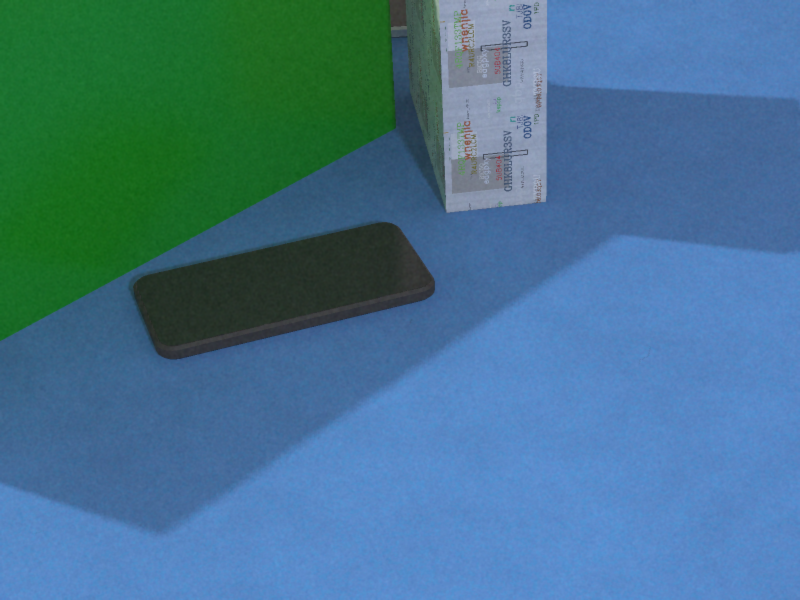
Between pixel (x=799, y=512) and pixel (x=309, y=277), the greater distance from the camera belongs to pixel (x=309, y=277).
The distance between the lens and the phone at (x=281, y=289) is 87.1 cm.
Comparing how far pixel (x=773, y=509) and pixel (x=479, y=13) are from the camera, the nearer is pixel (x=773, y=509).
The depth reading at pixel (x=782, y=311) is 85.0 cm.
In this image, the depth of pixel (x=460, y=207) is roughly 93.8 cm.
